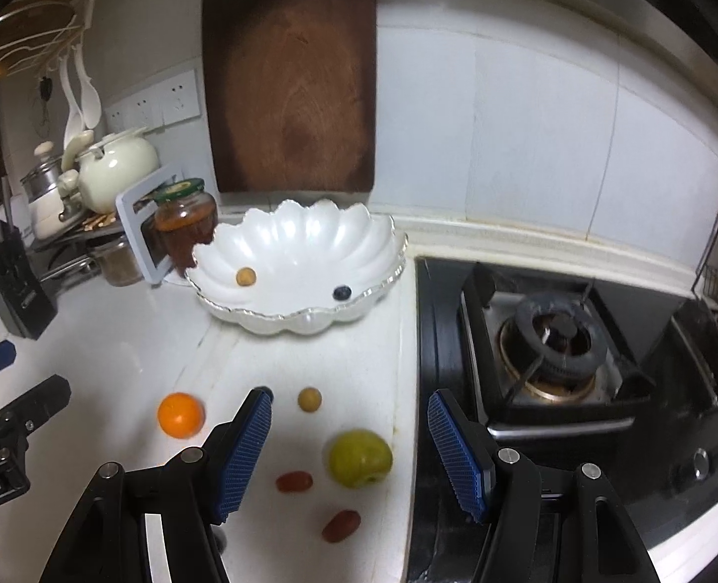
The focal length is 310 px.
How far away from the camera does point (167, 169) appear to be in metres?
0.424

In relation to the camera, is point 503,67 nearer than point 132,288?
Yes

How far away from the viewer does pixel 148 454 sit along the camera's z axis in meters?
0.215

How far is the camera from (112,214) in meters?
0.376

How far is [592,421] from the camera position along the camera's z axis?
215mm

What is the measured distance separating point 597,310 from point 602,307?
1.0cm

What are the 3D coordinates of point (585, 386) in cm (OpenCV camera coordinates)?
(24.6, 9.7, 25.3)

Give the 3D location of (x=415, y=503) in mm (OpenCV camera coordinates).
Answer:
(45, 162, 193)

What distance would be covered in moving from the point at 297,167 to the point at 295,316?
274 millimetres

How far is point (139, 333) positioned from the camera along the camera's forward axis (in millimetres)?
346

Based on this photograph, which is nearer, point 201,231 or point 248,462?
point 248,462

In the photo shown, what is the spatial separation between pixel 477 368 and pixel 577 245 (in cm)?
38.3

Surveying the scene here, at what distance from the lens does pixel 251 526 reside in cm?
17.7

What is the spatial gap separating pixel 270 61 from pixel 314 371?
0.424 m

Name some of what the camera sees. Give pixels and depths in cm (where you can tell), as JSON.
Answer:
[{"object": "green plum", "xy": [359, 458], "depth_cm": 19.2}, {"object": "black gas stove", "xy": [549, 347]}]

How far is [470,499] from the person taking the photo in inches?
2.52

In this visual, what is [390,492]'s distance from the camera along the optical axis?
0.675 ft
